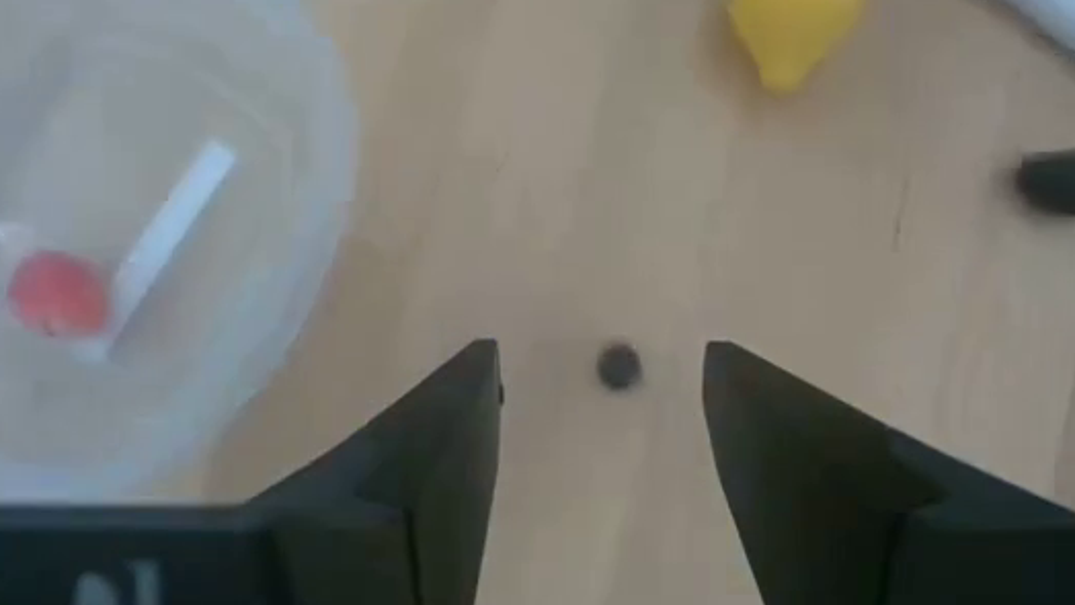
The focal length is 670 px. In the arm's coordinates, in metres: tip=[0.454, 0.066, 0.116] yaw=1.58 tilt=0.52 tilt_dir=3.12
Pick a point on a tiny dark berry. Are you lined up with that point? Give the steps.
Tiny dark berry: at (620, 368)
Where the gripper would land: (552, 385)
Gap right in the picture ~ 0.023 m
Gap up in the picture ~ 0.006 m
Picture right, in the arm's axes = (cos(yaw), sin(yaw)) = (cos(1.58), sin(1.58)) = (-0.009, 1.000)
Picture up, in the arm's axes = (-sin(yaw), cos(yaw)) = (-1.000, -0.009)
Move = gap right * picture right + gap up * picture up = 0.023 * (-0.009, 1.000) + 0.006 * (-1.000, -0.009) = (-0.006, 0.023) m
New position = tip + move = (0.454, 0.066) + (-0.006, 0.023) = (0.448, 0.089) m
Length of the move = sqrt((-0.006)**2 + 0.023**2) = 0.024 m
Lined up (within 0.02 m)? 0.024 >= 0.02, so no
